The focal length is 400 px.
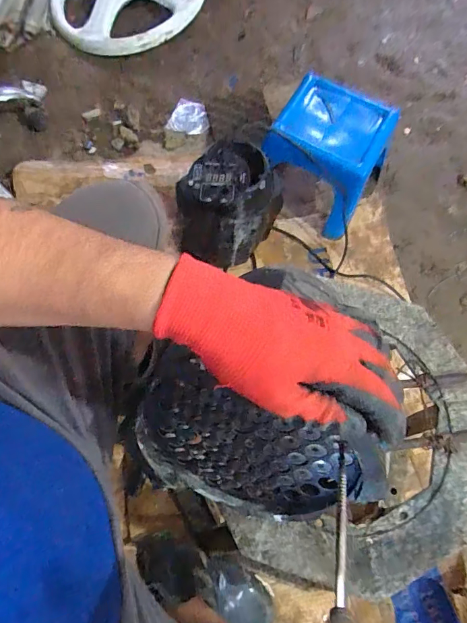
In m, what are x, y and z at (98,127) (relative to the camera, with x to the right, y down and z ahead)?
(-0.381, -0.513, 1.138)

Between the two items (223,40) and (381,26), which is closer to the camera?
(223,40)

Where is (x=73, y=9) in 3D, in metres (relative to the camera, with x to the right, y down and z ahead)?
(-0.488, -0.907, 1.246)

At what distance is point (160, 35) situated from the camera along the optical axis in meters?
1.190

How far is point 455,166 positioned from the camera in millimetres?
1195

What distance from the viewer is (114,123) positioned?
1.128 meters

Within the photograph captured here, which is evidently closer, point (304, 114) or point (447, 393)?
point (447, 393)

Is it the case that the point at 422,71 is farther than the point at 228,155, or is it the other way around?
the point at 422,71

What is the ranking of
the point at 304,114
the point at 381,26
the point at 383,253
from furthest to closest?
the point at 381,26 → the point at 383,253 → the point at 304,114

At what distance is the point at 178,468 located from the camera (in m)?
0.399

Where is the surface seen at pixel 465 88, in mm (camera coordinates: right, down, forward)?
(712, -682, 1313)

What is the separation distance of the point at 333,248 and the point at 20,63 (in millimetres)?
999

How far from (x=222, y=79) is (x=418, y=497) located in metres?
1.205

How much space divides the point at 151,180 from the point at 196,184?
1.109 ft

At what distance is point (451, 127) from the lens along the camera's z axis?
1239mm

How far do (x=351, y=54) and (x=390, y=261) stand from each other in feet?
2.364

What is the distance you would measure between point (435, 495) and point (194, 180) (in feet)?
2.141

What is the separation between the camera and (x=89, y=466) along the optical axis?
0.345 m

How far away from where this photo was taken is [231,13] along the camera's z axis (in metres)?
1.268

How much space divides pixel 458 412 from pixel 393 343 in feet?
0.400

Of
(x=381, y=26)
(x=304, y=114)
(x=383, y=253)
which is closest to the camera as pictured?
(x=304, y=114)

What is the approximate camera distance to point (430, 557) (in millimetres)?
456

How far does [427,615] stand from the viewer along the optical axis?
27.18 inches
